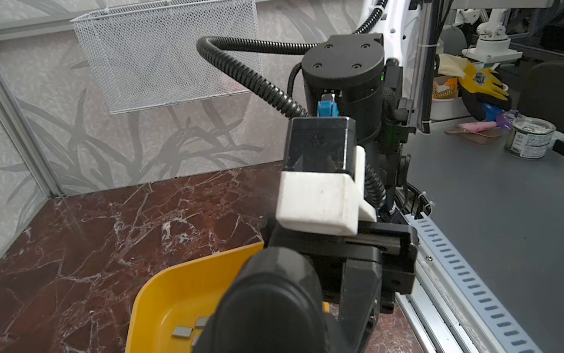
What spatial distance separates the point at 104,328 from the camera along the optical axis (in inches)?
17.36

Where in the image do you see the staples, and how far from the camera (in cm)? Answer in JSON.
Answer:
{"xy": [180, 332], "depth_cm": 41.7}

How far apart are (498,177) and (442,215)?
0.18m

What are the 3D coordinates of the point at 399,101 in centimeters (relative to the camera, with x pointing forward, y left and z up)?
(29.8, -11.9, 7.2)

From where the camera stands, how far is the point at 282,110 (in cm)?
16.2

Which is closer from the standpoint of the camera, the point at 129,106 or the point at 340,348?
the point at 340,348

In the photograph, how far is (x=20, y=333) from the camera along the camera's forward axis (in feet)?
1.46

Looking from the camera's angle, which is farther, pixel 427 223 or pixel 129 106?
pixel 129 106

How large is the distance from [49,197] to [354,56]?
0.88 meters

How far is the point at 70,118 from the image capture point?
71.2 cm

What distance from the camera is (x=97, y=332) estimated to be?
437mm

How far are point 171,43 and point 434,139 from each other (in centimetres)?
68.8

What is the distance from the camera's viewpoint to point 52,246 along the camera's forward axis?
1.943 feet

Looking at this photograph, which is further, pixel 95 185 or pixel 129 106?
pixel 95 185

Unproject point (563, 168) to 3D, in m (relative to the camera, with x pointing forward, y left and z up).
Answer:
(0.639, -0.598, 0.018)

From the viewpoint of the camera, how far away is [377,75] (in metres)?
0.20

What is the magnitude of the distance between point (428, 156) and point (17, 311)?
86.6 centimetres

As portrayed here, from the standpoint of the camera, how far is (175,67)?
0.63 meters
